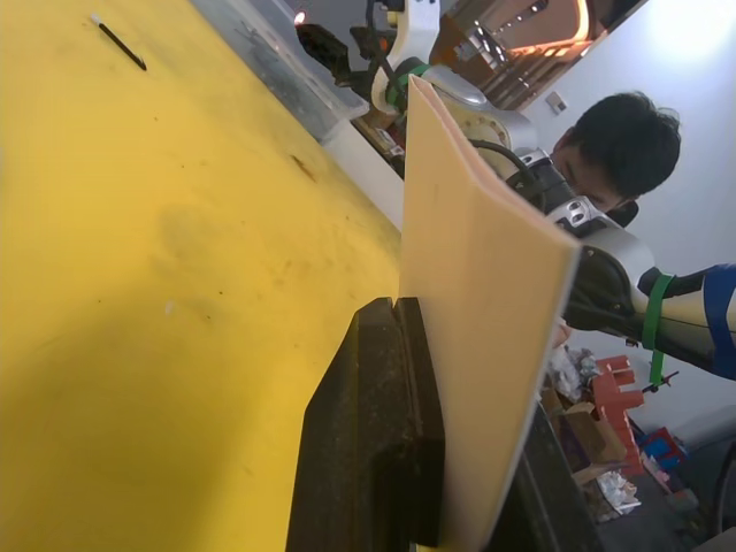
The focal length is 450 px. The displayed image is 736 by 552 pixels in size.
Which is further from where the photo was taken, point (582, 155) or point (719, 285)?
point (582, 155)

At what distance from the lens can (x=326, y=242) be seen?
324 millimetres

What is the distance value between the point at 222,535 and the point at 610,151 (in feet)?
3.088

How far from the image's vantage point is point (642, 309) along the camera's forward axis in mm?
332

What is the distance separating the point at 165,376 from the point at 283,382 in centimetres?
5.7

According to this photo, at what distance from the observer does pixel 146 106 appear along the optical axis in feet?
0.849

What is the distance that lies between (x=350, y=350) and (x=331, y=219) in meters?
0.291

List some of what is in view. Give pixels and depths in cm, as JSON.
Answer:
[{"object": "person", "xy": [610, 138], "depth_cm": 86.5}]

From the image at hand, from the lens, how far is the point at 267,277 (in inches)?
9.64

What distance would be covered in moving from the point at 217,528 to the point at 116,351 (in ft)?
0.218

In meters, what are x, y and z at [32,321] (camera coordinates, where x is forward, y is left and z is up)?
(0.138, 0.104, -0.014)

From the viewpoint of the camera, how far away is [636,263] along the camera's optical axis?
0.338 meters

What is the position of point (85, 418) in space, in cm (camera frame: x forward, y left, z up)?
(13.2, 8.3, -4.1)

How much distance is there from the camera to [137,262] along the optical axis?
0.605ft

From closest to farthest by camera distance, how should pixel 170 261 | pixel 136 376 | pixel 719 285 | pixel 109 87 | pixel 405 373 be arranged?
1. pixel 405 373
2. pixel 136 376
3. pixel 170 261
4. pixel 109 87
5. pixel 719 285

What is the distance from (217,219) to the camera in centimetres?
24.4

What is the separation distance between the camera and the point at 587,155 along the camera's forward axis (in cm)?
88.4

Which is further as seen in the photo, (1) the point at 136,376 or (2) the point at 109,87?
(2) the point at 109,87
